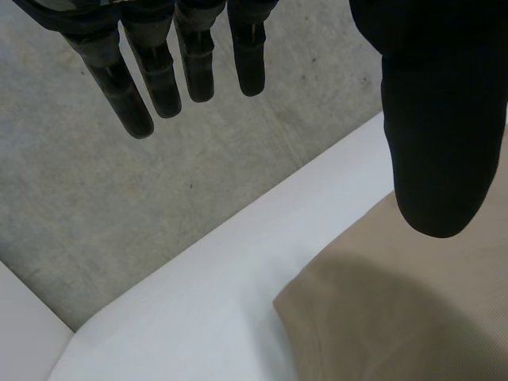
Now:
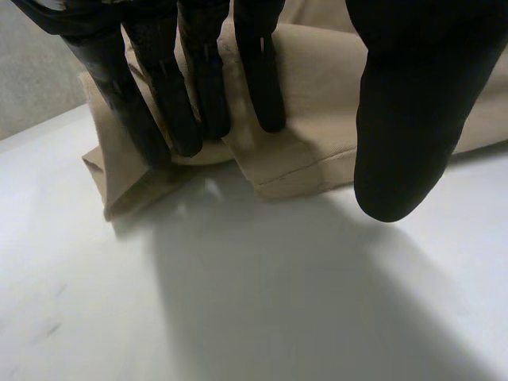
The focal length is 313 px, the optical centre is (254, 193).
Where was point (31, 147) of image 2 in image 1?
[139, 327]
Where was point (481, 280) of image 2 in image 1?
out of view
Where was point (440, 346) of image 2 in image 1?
out of view
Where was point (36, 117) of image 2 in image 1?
[136, 276]
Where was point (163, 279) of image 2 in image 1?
out of view
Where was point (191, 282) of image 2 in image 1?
out of view
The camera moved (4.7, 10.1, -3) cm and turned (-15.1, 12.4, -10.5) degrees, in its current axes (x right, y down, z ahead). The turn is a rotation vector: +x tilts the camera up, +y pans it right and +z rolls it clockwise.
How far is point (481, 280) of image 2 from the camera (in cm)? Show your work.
Match in image 1: out of view, so can't triangulate
Depth ~ 10.5 cm
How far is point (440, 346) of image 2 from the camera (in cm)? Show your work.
Match in image 1: out of view, so can't triangulate
Depth ~ 9.2 cm
